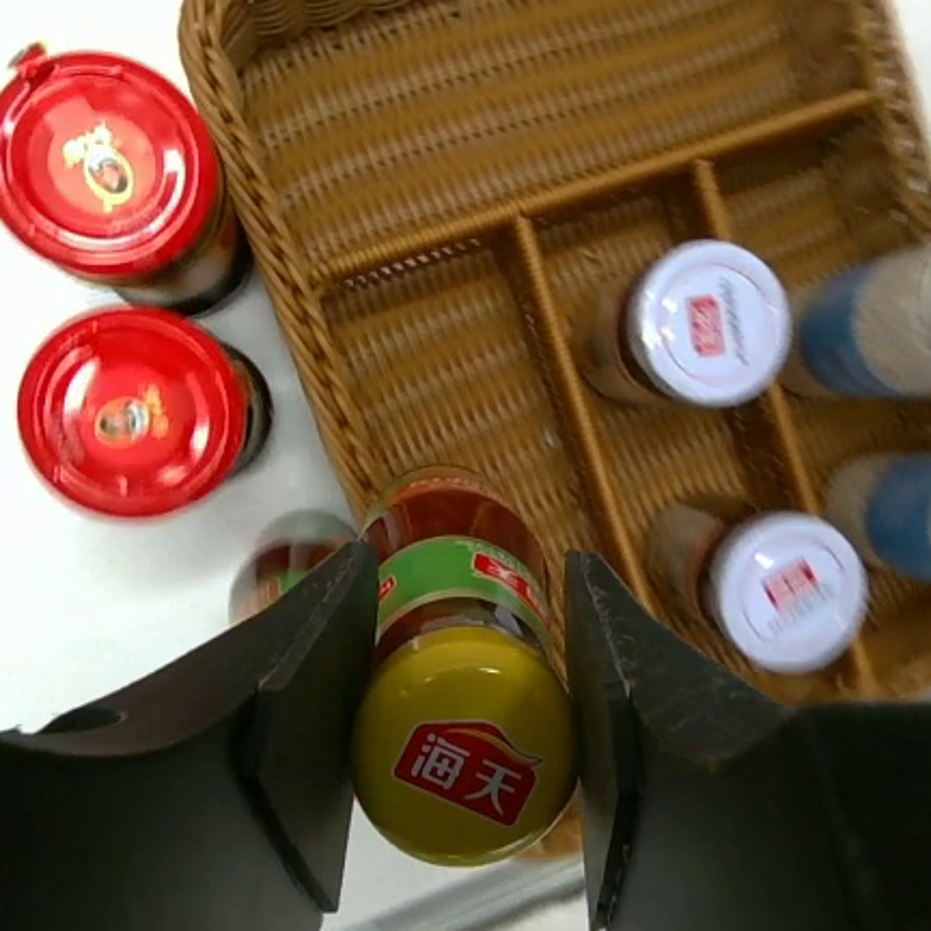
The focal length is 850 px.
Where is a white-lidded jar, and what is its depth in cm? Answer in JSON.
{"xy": [697, 335], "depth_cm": 32.0}
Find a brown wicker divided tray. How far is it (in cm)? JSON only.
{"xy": [466, 136], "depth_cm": 39.4}
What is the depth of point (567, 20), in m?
0.397
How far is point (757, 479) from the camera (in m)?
0.422
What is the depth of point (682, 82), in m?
0.410
